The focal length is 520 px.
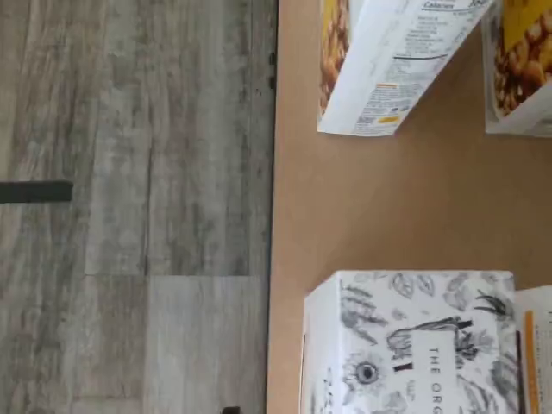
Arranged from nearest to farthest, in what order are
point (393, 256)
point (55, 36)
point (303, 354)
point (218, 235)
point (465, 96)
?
point (303, 354) < point (393, 256) < point (465, 96) < point (218, 235) < point (55, 36)

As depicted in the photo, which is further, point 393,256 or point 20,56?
point 20,56

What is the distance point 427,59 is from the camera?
0.28 metres

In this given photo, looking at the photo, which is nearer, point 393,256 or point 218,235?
point 393,256

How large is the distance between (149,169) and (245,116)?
9.7cm

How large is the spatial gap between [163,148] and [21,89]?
0.14 metres

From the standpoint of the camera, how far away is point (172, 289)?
43.3 cm

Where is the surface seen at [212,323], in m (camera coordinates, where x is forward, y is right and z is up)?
(0.429, -0.058, -0.088)

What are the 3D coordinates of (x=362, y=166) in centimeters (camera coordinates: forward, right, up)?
(38.6, 5.9, 3.7)

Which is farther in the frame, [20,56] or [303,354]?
[20,56]

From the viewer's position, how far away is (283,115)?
0.39 m

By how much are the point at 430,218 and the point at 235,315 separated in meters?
0.17

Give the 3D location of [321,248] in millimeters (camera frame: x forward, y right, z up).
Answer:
(372, 27, -23)

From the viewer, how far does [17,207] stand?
44.0cm

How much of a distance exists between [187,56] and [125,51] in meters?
0.06

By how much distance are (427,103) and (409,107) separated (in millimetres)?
67

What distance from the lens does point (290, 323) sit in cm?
36.0

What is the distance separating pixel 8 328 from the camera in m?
0.42

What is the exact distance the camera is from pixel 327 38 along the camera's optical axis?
12.92 inches

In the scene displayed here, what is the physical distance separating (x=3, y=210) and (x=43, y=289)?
7.6 centimetres

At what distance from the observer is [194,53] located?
479mm

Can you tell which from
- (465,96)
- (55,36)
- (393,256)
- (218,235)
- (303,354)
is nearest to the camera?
(303,354)

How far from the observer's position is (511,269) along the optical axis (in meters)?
0.38
